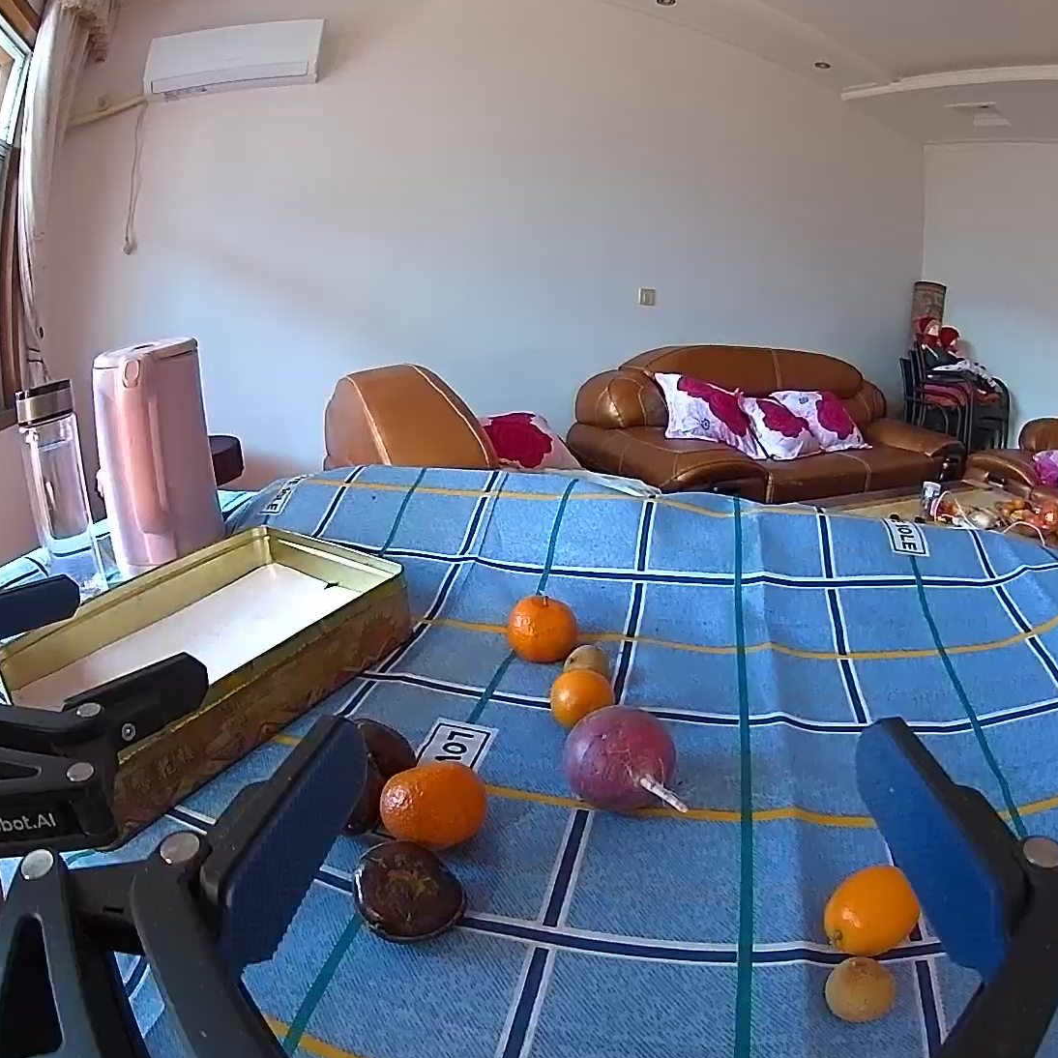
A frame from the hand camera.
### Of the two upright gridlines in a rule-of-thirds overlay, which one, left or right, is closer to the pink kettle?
left

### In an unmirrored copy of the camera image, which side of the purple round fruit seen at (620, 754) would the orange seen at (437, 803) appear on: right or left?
left

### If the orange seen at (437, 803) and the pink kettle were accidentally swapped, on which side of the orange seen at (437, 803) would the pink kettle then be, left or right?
right

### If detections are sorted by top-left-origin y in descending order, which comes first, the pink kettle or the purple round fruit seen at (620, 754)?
the purple round fruit

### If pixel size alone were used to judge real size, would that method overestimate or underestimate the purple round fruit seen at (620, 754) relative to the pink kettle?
overestimate

